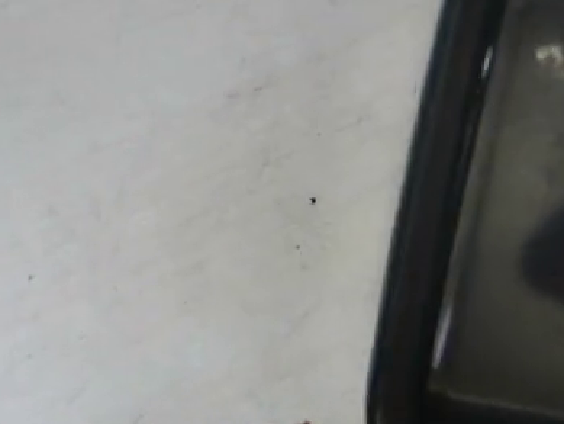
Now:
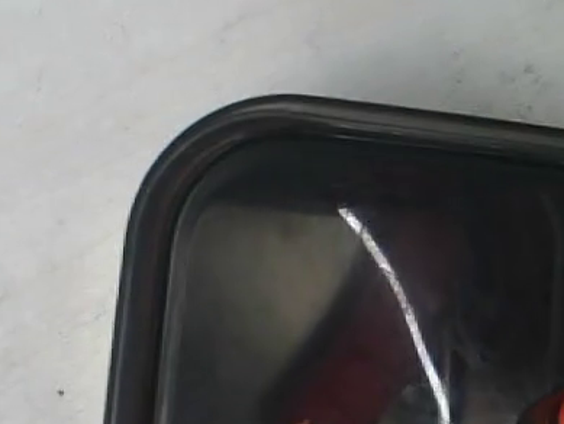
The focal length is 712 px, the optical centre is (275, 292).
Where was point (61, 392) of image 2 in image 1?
[313, 200]
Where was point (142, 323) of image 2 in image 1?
[461, 102]
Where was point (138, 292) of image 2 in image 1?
[461, 63]
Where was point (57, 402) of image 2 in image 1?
[308, 211]
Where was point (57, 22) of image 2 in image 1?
out of view
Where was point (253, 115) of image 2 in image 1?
out of view
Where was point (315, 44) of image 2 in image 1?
out of view
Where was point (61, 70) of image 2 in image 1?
out of view
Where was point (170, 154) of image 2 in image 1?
out of view
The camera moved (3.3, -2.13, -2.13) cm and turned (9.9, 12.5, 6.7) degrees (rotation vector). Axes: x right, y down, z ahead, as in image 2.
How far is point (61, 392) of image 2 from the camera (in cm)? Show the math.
Match in image 1: (313, 200)
Lens distortion: small
Without the rotation = (313, 200) rotated by (-9.9, -12.5, -6.7) degrees = (153, 329)
Disparity in x = 153 - 61 = 92 px
Pixels from centre = 153 - 275 = -122 px
Depth = (focal length * move right - pixels from centre * move ahead) / disparity = (712 * 3.3 - (-122) * (-2.13)) / 92 = (2349.6 - 259.86) / 92 = 2089.74 / 92 = 22.7 cm
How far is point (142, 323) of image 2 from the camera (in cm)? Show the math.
Match in image 1: (461, 102)
Lens distortion: small
Without the rotation = (461, 102) rotated by (-9.9, -12.5, -6.7) degrees = (284, 223)
Disparity in x = 284 - 142 = 142 px
Pixels from centre = 284 - 275 = 9 px
Depth = (focal length * move right - pixels from centre * move ahead) / disparity = (712 * 3.3 - 9 * (-2.13)) / 142 = (2349.6 - (-19.17)) / 142 = 2368.77 / 142 = 16.7 cm
